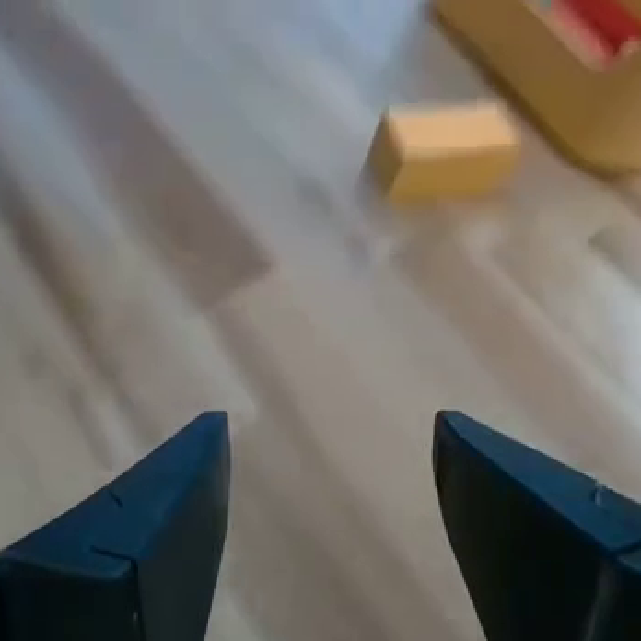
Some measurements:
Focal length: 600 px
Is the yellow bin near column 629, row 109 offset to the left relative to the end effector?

No

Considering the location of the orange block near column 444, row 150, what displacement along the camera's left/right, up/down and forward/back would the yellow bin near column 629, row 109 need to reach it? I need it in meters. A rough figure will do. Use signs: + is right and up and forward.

[-0.09, -0.02, -0.01]

